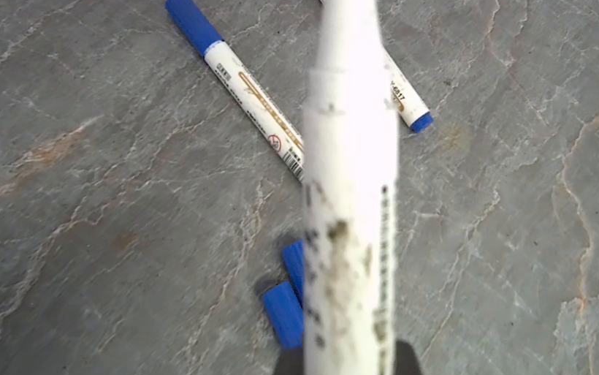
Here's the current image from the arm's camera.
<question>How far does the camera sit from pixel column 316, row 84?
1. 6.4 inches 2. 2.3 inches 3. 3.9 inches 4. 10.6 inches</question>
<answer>2.</answer>
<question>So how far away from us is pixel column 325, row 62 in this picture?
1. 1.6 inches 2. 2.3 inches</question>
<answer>2.</answer>
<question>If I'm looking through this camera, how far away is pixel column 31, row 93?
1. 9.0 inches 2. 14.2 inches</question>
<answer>1.</answer>
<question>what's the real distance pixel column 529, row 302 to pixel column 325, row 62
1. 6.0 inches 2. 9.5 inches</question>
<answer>2.</answer>
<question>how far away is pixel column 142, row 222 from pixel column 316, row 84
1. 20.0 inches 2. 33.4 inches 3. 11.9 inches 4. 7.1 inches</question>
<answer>4.</answer>
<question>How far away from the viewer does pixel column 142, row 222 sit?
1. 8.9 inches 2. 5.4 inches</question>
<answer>1.</answer>
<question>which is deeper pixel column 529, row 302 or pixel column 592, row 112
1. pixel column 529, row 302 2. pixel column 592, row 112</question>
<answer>2.</answer>
